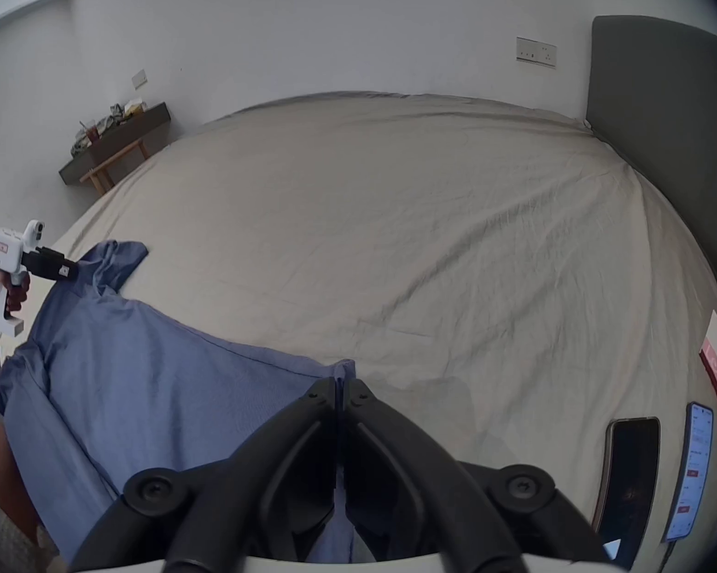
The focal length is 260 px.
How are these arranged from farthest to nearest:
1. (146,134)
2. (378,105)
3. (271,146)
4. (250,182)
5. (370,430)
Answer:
(146,134) → (378,105) → (271,146) → (250,182) → (370,430)

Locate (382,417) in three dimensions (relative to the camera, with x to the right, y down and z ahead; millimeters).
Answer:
(9, 44, 81)

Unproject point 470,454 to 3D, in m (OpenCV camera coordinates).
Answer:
(0.083, 0.121, 0.155)

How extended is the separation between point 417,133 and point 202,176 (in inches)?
21.30

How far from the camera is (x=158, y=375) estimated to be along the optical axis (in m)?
0.21

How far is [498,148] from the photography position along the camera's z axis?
0.46 meters

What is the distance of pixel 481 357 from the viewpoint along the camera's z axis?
203 mm

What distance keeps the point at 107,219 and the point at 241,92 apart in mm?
965

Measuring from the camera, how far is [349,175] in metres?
0.42

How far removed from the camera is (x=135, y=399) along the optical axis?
0.611 ft

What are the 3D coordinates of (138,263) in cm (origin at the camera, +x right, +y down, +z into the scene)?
(-37.5, -3.5, 34.3)

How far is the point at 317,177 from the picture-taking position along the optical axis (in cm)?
43.4

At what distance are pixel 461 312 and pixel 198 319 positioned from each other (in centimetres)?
27.6

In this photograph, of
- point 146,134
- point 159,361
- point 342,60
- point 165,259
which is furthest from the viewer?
point 146,134

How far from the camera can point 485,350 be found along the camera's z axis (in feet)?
0.68

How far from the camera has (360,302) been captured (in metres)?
0.25

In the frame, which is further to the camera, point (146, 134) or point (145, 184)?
point (146, 134)

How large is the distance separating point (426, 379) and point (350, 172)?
0.36m

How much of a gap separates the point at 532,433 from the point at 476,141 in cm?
56.0

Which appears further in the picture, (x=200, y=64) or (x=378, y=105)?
(x=200, y=64)

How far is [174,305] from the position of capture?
274mm

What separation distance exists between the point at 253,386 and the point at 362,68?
3.906 ft

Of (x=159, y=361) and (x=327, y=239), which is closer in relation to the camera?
(x=159, y=361)
